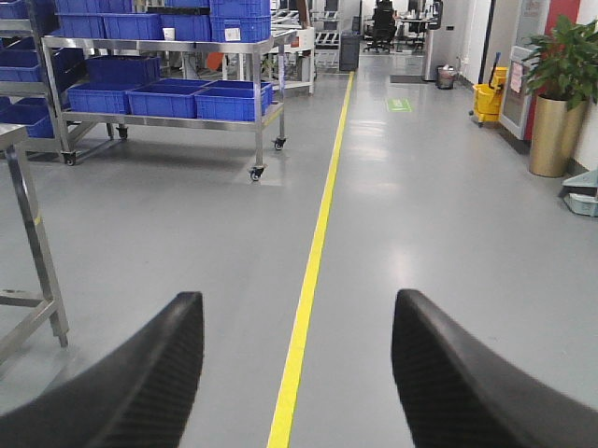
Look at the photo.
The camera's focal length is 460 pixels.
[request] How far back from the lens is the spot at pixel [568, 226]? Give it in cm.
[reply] 257.6 cm
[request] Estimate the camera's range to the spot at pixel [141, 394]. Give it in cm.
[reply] 7.4 cm
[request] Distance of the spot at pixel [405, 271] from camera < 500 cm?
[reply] yes
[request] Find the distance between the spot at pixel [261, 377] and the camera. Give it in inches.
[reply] 59.2 in
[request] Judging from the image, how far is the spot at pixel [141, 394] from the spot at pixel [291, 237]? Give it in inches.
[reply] 91.6 in
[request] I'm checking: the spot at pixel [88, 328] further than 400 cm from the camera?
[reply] no
